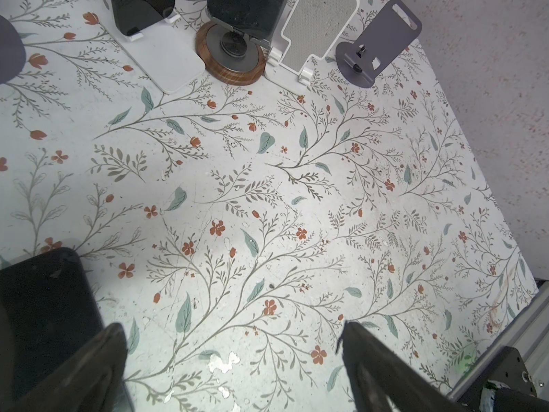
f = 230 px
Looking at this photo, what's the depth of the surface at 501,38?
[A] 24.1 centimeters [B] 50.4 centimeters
B
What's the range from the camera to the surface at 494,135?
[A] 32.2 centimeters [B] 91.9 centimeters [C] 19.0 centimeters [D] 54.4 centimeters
D
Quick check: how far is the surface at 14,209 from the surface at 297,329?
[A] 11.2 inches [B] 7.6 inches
A
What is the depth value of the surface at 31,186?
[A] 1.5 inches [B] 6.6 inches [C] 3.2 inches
B
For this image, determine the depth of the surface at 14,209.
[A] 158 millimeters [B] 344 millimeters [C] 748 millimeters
A
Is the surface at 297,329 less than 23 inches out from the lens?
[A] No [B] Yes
B
